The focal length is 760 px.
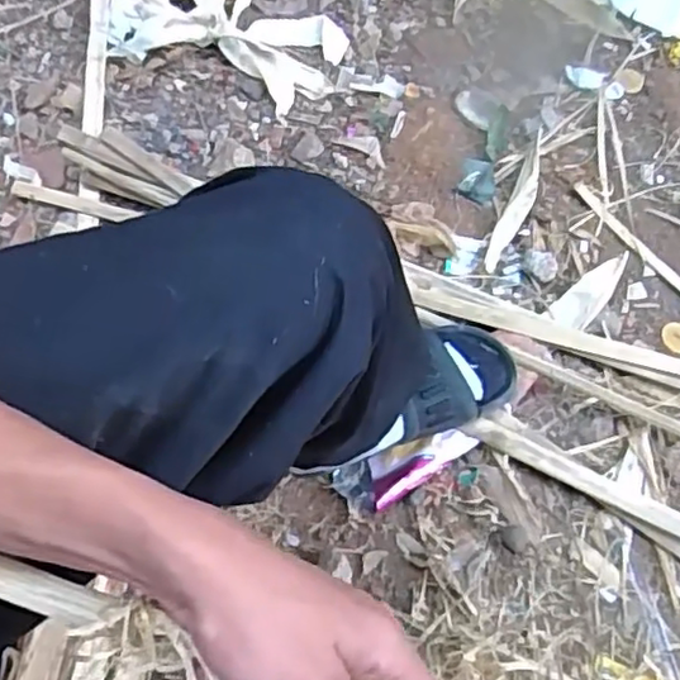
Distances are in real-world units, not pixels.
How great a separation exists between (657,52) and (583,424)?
21.23 inches

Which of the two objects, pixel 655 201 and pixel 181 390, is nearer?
pixel 181 390

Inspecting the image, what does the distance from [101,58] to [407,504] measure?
2.219 ft

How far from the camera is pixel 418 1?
103.6 cm

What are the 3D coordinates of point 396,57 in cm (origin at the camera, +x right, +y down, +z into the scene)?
(7.7, -38.0, 99.5)

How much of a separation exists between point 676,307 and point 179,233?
69.4 centimetres

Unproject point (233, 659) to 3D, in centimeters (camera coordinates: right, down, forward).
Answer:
(-4.0, 12.2, 30.3)

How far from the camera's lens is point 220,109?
97.5cm

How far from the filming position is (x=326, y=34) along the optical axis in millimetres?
1000

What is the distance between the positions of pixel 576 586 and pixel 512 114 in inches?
22.24

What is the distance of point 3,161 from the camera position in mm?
930

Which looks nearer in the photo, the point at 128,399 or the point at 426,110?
the point at 128,399

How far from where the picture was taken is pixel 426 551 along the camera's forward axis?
76.3 centimetres

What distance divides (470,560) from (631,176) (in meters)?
0.52

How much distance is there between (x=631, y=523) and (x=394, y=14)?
2.379ft

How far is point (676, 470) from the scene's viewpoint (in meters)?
0.79

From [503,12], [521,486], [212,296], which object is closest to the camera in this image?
[212,296]

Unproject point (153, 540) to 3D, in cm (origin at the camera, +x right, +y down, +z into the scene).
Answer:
(-7.2, 7.7, 30.6)

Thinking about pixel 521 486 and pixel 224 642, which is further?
pixel 521 486

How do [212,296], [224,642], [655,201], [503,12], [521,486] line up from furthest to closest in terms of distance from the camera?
[503,12] > [655,201] > [521,486] > [212,296] > [224,642]

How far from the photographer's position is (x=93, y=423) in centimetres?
34.5

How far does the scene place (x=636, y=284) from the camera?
87.1 cm

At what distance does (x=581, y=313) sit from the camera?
846 mm
